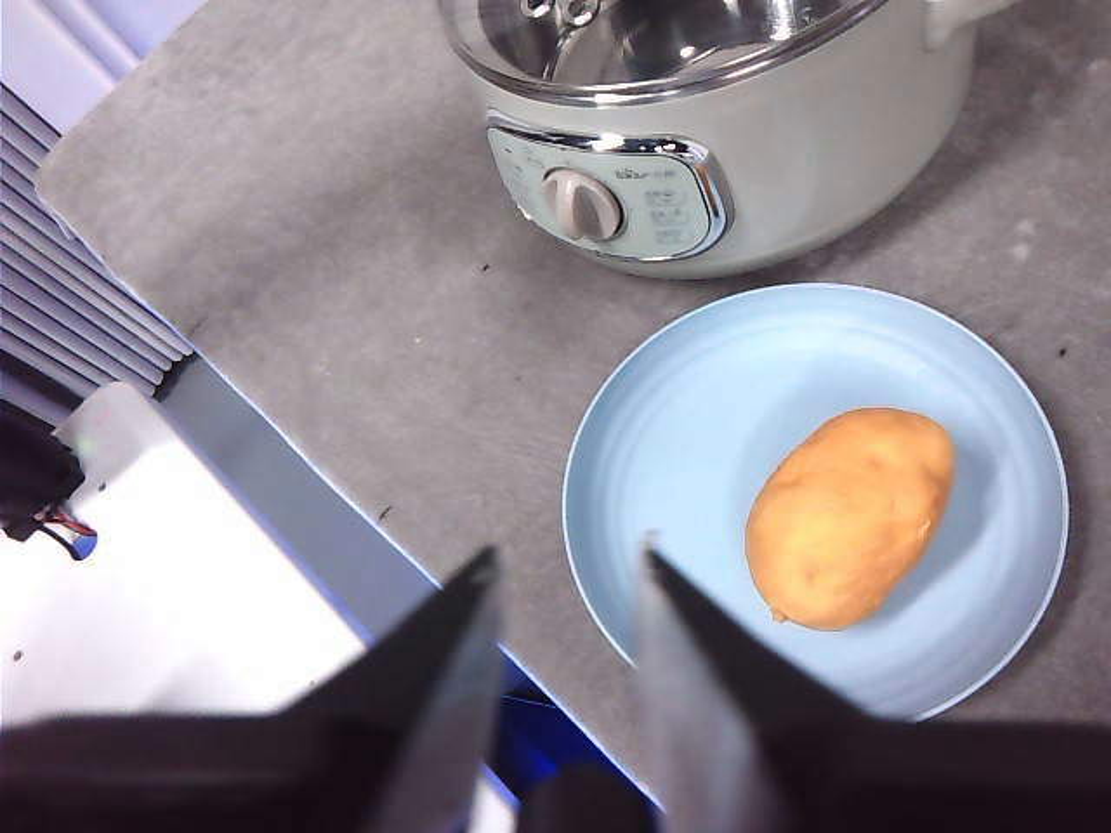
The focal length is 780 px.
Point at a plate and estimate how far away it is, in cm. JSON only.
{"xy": [691, 424], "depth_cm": 37.4}
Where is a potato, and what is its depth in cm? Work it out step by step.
Pixel: (846, 516)
Edge pixels: (771, 610), (926, 416)
Apparent span = sqrt((926 - 771)^2 + (610 - 416)^2) = 248 px
True span: about 9.3 cm
Distance = focal length * true span / apparent span = 780 * 9.3 / 248 = 29.3 cm
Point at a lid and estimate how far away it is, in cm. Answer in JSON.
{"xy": [603, 59], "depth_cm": 44.5}
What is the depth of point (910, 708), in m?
0.287
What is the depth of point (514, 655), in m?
0.356
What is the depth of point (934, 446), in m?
0.287
